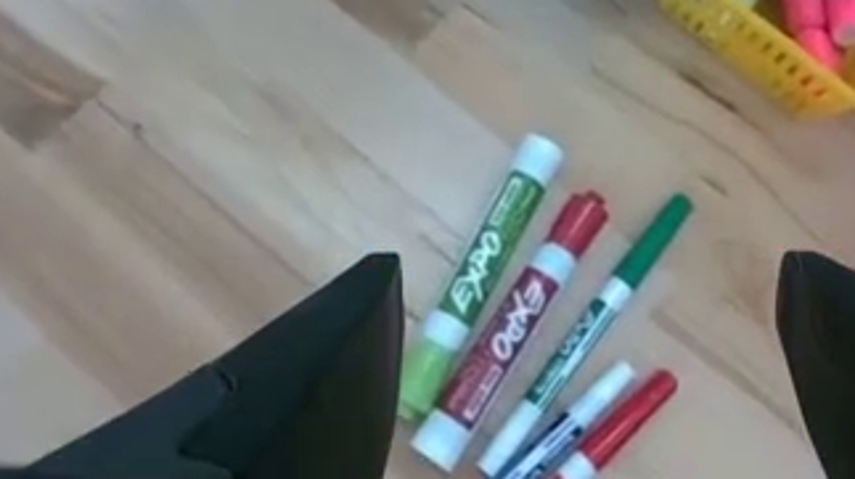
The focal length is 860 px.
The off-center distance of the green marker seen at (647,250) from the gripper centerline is 0.044 meters to the right.
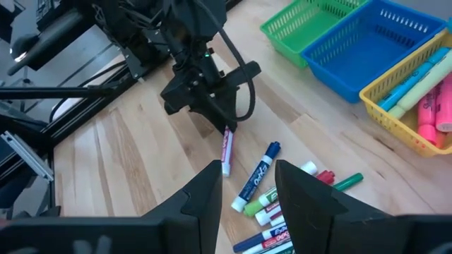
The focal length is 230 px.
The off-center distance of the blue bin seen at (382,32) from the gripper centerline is 0.249 meters to the right.
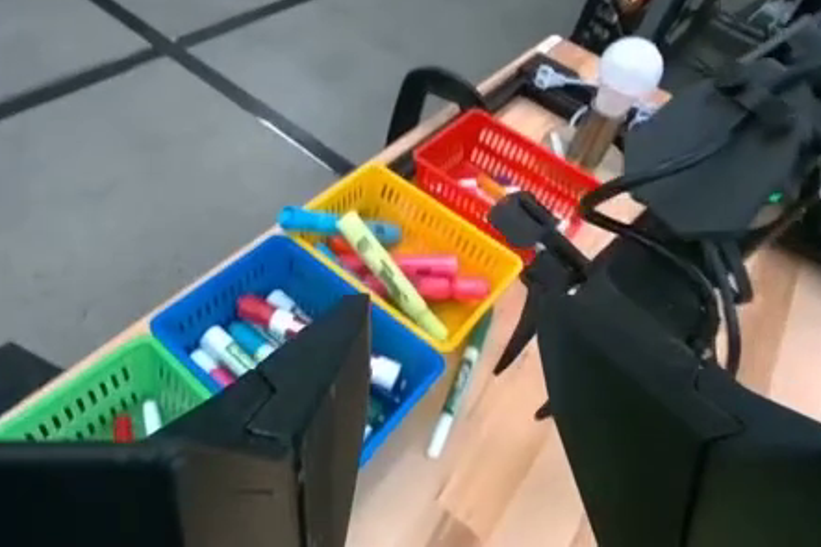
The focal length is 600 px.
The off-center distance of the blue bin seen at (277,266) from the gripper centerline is 0.105 meters to the left.
